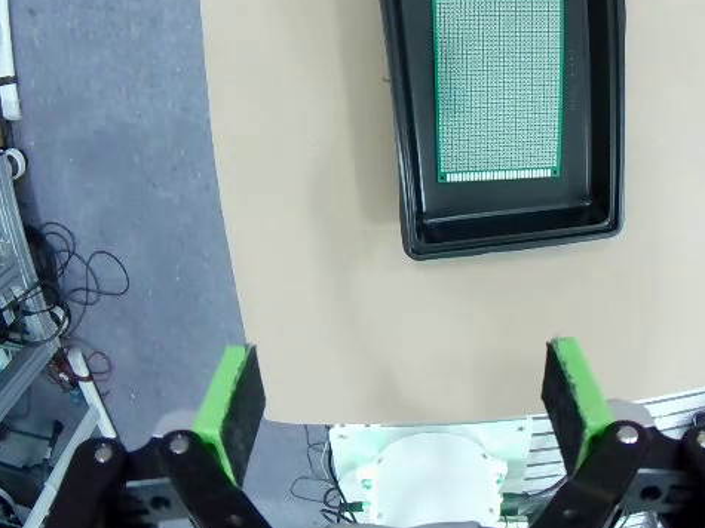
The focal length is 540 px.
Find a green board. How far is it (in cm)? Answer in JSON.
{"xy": [499, 34], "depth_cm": 30.5}
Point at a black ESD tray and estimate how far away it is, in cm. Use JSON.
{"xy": [450, 218], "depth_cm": 34.3}
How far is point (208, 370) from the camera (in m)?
1.44
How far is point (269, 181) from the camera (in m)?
0.34
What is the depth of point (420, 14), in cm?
30.0
